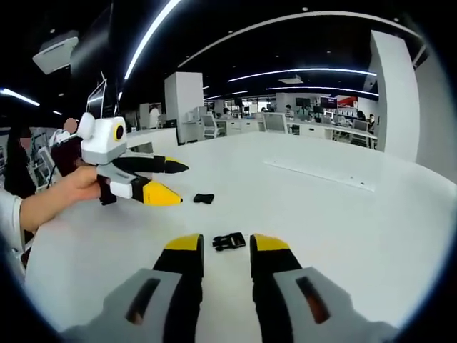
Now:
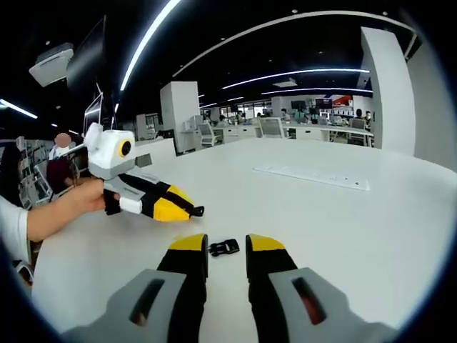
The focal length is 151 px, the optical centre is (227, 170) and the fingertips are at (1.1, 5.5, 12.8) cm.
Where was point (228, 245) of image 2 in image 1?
[233, 238]
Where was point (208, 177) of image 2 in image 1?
[212, 167]
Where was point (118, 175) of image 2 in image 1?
[112, 160]
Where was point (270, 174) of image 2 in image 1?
[275, 168]
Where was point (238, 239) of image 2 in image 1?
[244, 234]
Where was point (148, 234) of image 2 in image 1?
[146, 225]
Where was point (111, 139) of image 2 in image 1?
[106, 124]
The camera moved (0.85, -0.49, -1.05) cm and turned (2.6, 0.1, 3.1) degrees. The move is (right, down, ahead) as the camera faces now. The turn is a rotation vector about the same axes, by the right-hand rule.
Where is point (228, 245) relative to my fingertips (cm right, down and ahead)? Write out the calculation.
Same point in image 1: (233, 238)
Lens distortion: small
Without the rotation = (233, 238) rotated by (-2.6, -0.1, -3.1) degrees = (237, 246)
Disparity in x = 237 - 228 = 9 px, too small to triangulate
Depth ≈ 15.5 cm
Right of the camera ≈ 0.1 cm
Down from the camera ≈ 8.4 cm
Offset = (right, down, depth) - fingertips = (0.1, 8.4, 15.5) - (1.1, 5.5, 12.8) = (-1.0, 2.9, 2.7) cm
Between the fingers? no
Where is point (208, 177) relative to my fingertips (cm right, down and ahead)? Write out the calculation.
Same point in image 1: (212, 167)
Lens distortion: small
Without the rotation = (212, 167) rotated by (-2.6, -0.1, -3.1) degrees = (212, 175)
Disparity in x = 212 - 208 = 4 px, too small to triangulate
Depth ≈ 38.4 cm
Right of the camera = (x - centre x) · depth / focal length = (208 - 227) · 38.4 / 151 = -4.8 cm
Down from the camera = (y - centre y) · depth / focal length = (177 - 170) · 38.4 / 151 = 1.8 cm
Offset = (right, down, depth) - fingertips = (-4.8, 1.8, 38.4) - (1.1, 5.5, 12.8) = (-5.9, -3.7, 25.6) cm
Between the fingers? no
